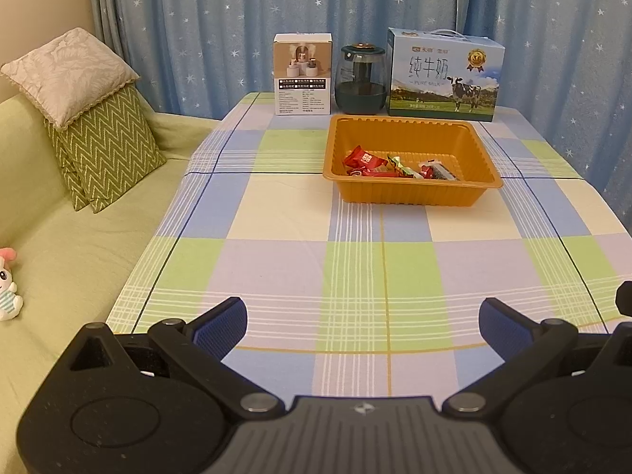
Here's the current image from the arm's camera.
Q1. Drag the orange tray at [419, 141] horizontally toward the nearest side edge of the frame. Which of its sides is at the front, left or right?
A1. right

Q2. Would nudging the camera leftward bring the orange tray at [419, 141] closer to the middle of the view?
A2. no

